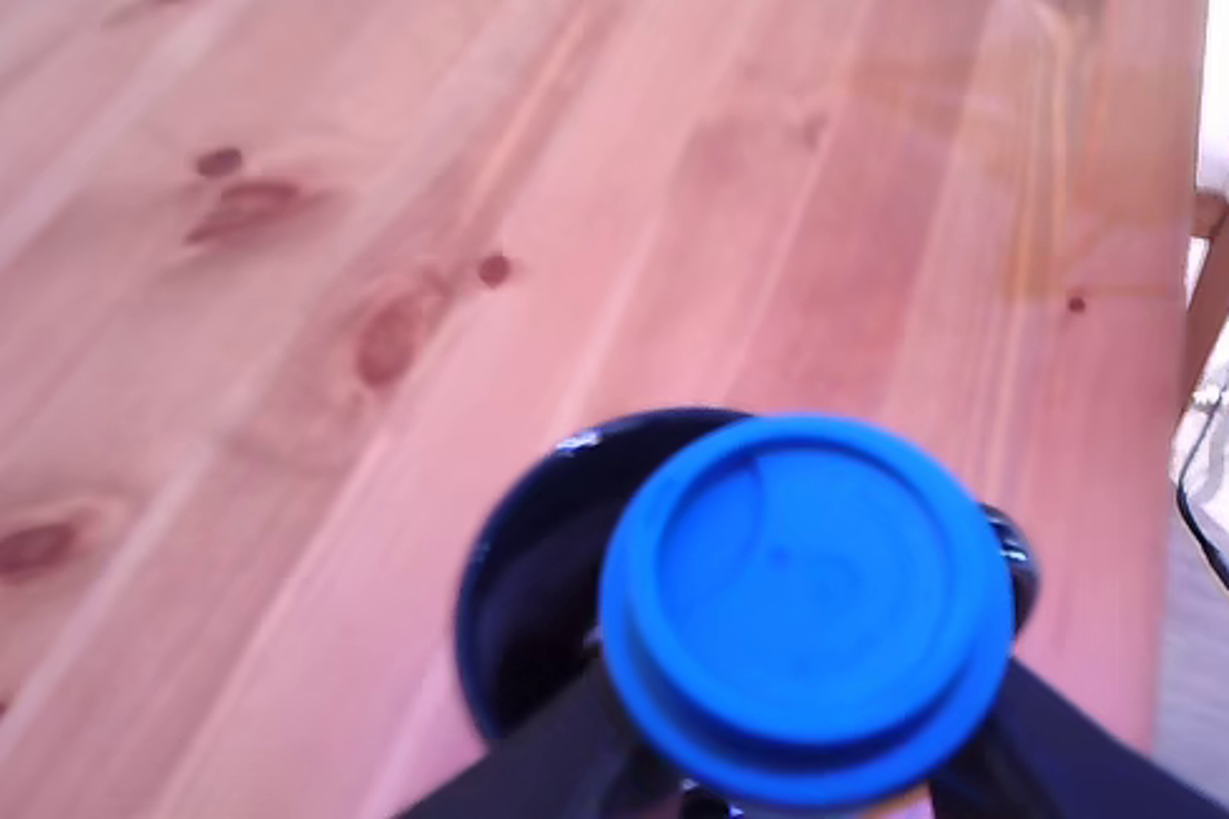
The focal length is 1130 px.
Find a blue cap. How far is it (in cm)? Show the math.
Location: (808, 591)
Edge pixels: (601, 614), (1011, 614)
Apparent size = 1011 - 601 = 410 px
Physical size: about 3.6 cm
Depth = focal length * physical size / apparent size = 1130 * 3.6 / 410 = 9.9 cm
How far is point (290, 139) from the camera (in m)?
0.400
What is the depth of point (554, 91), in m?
0.421
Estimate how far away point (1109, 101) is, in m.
0.430
